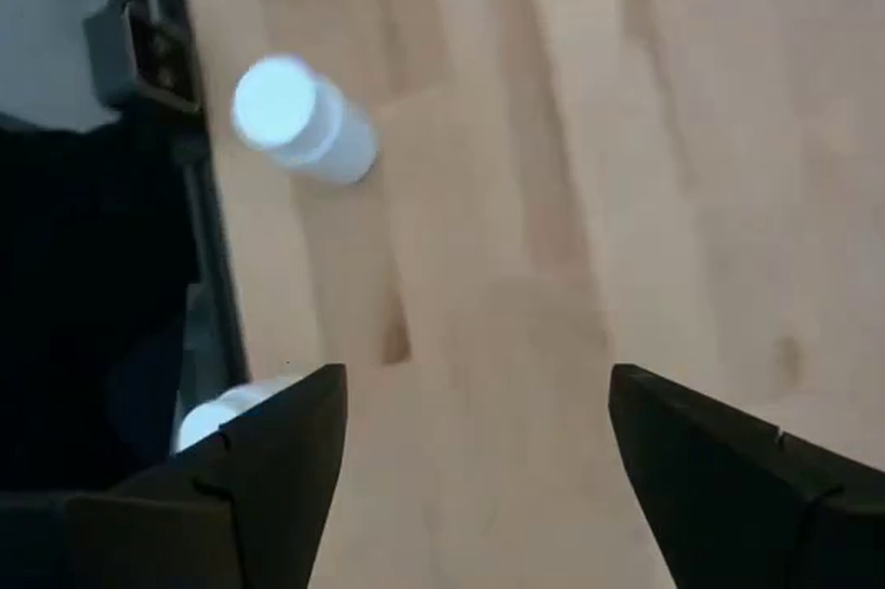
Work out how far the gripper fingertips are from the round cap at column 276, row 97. 147 mm
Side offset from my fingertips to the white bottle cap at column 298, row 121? left: 58 mm
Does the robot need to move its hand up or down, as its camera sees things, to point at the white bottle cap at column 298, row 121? up
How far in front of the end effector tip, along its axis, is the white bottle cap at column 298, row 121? 116 mm
